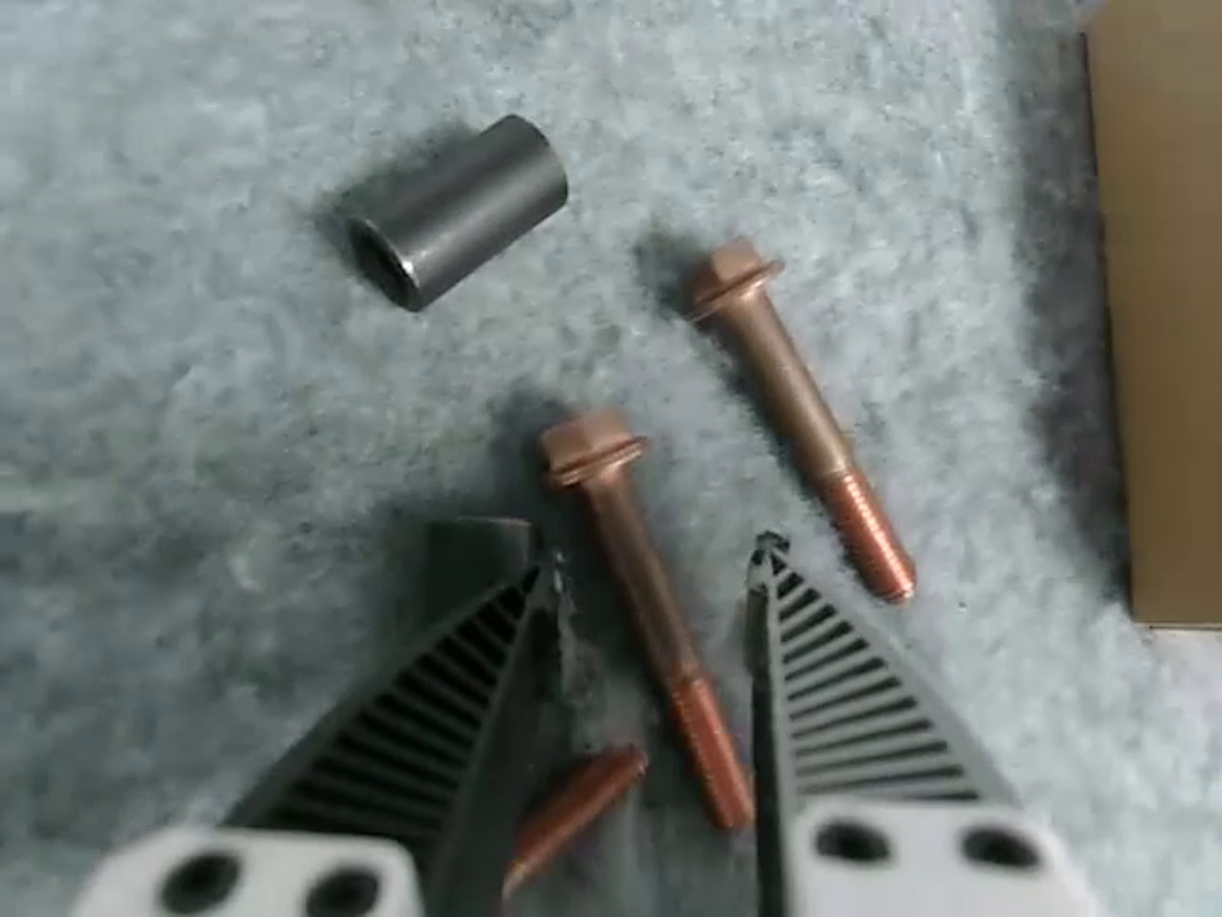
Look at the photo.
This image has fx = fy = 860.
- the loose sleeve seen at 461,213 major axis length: 3.7 cm
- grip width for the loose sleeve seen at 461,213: 1.9 cm
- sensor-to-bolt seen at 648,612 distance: 14.2 cm
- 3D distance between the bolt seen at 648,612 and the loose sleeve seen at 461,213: 7.1 cm
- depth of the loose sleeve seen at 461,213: 13.7 cm
